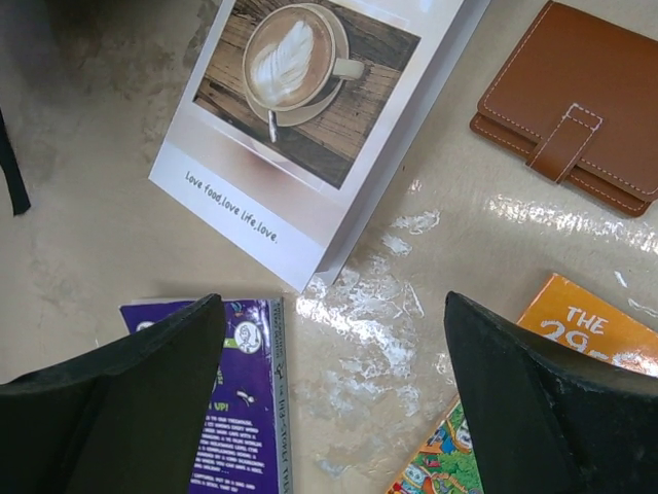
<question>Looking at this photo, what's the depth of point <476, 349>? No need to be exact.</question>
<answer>116 millimetres</answer>
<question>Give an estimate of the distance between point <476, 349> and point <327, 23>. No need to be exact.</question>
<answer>216 millimetres</answer>
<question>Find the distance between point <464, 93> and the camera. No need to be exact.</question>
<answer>251 millimetres</answer>
